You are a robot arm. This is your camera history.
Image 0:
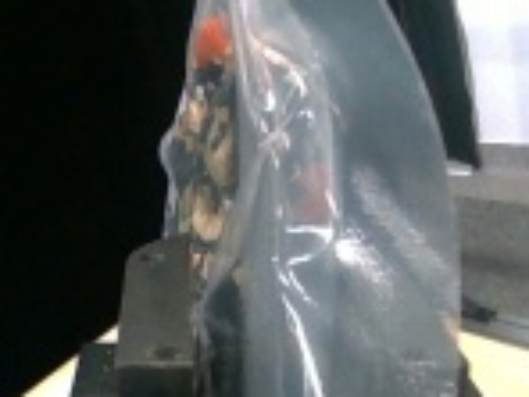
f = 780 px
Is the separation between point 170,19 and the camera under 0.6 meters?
no
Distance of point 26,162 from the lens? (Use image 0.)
1.28 meters
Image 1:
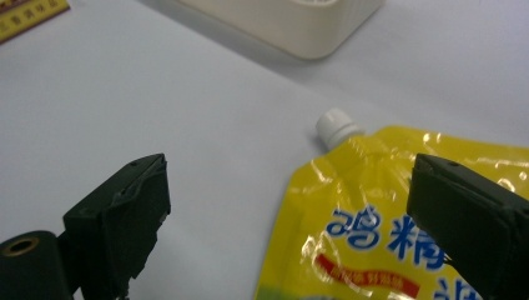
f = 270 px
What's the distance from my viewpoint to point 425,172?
0.08 meters
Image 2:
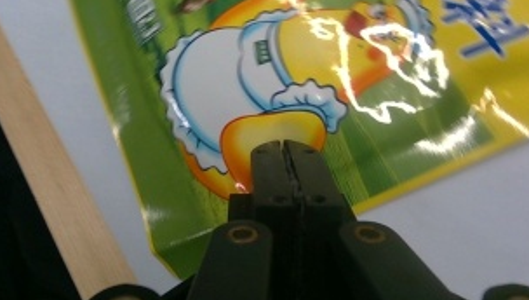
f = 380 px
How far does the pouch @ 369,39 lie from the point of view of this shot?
0.13 meters
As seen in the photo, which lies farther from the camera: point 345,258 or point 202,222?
point 202,222
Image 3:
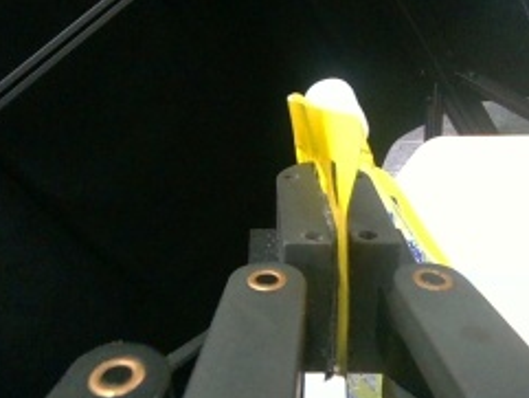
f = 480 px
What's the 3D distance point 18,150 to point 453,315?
1.07 meters
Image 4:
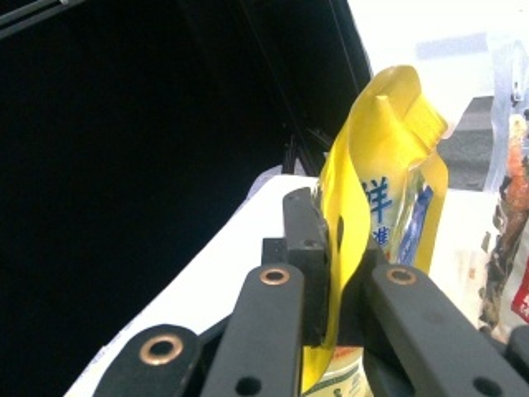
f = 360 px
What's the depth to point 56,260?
1.02 meters
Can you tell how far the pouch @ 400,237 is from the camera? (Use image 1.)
0.12 meters
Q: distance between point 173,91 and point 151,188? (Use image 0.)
0.18 meters
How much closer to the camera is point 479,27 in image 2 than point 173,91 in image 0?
1.32 meters
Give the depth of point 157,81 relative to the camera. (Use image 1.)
0.21 meters
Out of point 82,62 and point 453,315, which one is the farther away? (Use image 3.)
point 82,62
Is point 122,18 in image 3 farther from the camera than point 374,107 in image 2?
yes
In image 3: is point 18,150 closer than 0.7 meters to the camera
no
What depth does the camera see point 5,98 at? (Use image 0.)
1.24 meters
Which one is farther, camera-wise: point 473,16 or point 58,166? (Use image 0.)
point 473,16
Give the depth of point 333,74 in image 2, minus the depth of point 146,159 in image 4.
-1.01 meters
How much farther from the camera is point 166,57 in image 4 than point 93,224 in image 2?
0.99 meters
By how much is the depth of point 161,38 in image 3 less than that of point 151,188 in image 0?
0.39 meters
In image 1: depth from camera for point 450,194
0.07 meters
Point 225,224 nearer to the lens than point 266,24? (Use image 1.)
yes
